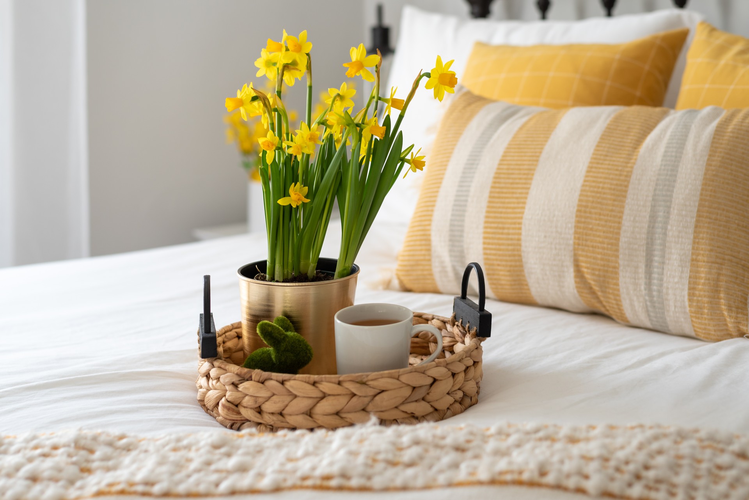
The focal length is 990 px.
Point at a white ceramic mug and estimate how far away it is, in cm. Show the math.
Position in the image: (377, 338)
Edge pixels: (336, 342), (441, 333)
Apparent span = √((441 − 336)² + (342 − 333)²) = 105 px
True span ≈ 11.3 cm
Depth = focal length × true span / apparent span = 990 × 11.3 / 105 = 106.5 cm
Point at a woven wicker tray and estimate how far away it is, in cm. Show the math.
Position in the image: (344, 391)
Edge pixels: (197, 398), (481, 376)
Apparent span = √((481 − 197)² + (398 − 376)²) = 285 px
True span ≈ 29.1 cm
Depth = focal length × true span / apparent span = 990 × 29.1 / 285 = 101.1 cm
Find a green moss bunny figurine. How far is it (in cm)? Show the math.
Position in the image: (279, 349)
Edge pixels: (249, 353), (310, 346)
Apparent span = √((310 − 249)² + (353 − 346)²) = 61 px
True span ≈ 6.5 cm
Depth = focal length × true span / apparent span = 990 × 6.5 / 61 = 105.5 cm
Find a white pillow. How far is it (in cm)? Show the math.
Position in the image: (498, 32)
Edge pixels: (402, 97), (700, 14)
Apparent span = √((700 − 402)² + (97 − 14)²) = 309 px
True span ≈ 62.6 cm
Depth = focal length × true span / apparent span = 990 × 62.6 / 309 = 200.6 cm
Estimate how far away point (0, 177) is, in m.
2.505
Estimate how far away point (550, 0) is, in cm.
222.1
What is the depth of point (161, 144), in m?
2.748
